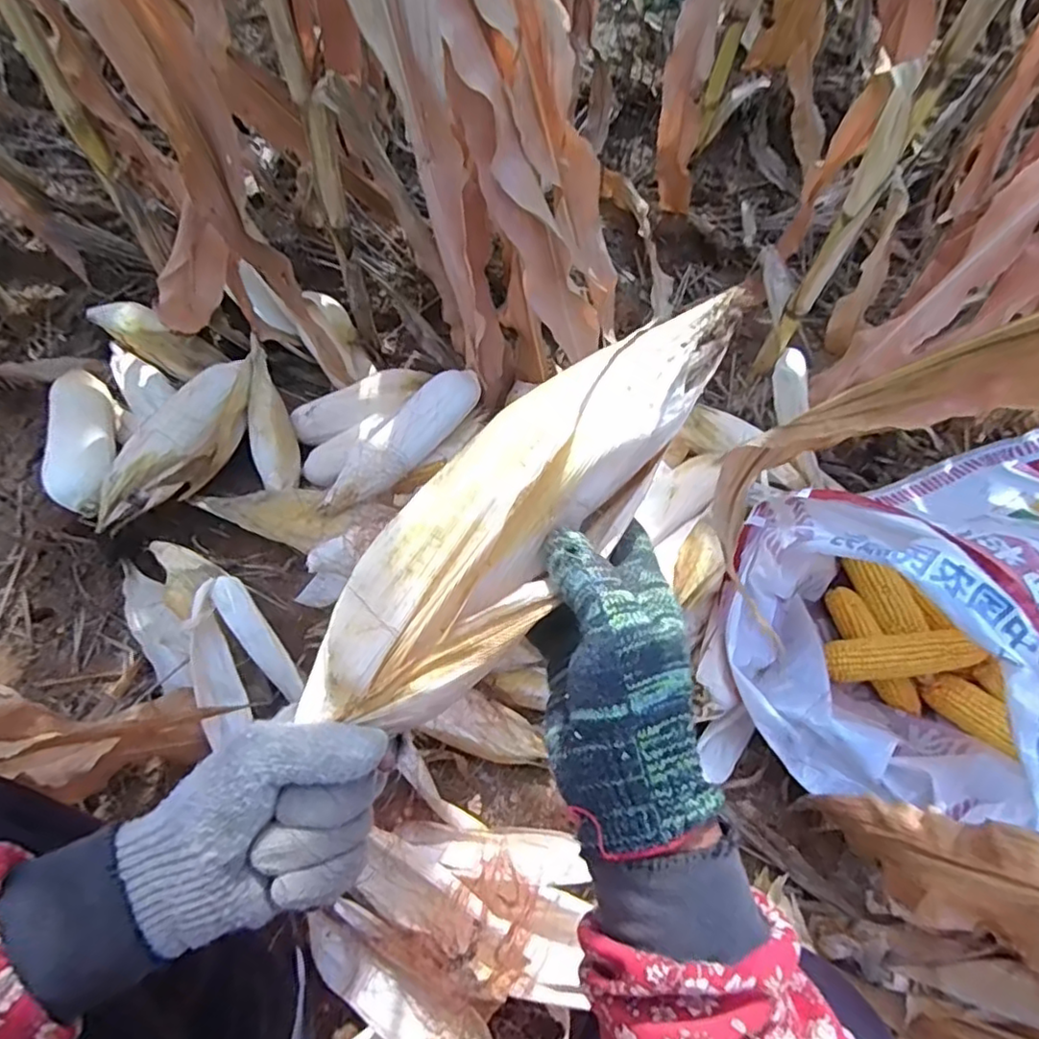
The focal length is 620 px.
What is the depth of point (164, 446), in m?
0.775
